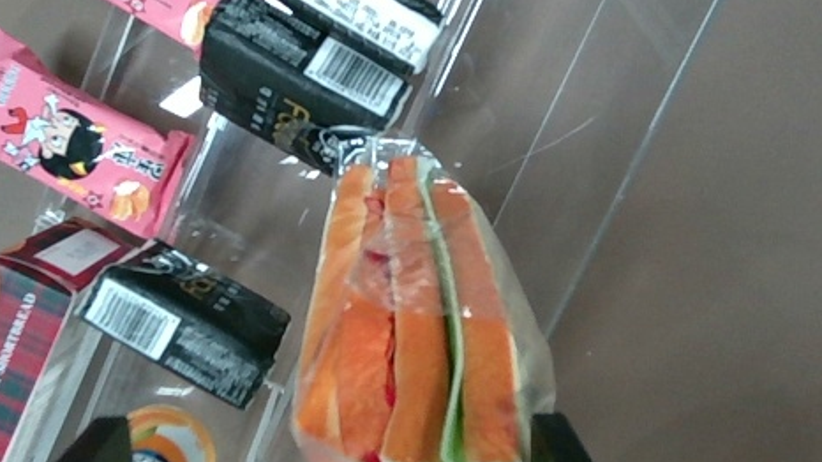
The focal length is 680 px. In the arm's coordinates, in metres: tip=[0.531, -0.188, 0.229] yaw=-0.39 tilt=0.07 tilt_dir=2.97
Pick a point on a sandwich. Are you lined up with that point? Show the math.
Sandwich: pixel (417, 344)
Going straight down, the gripper lands at: (337, 421)
Offset right in the picture ≈ 0.019 m
Offset up in the picture ≈ 0.017 m
Picture right, in the arm's axes = (cos(yaw), sin(yaw)) = (cos(-0.39), sin(-0.39)) = (0.925, -0.380)
Picture up, in the arm's axes = (-sin(yaw), cos(yaw)) = (0.380, 0.925)
Move = offset right × picture right + offset up × picture up = 0.019 × (0.925, -0.380) + 0.017 × (0.380, 0.925) = (0.024, 0.009) m
Goal = tip + move = (0.531, -0.188) + (0.024, 0.009) = (0.555, -0.179) m
Length of the move = √(0.024² + 0.009²) = 0.026 m
Lined up (within 0.02 m)? 0.026 ≥ 0.02, so no
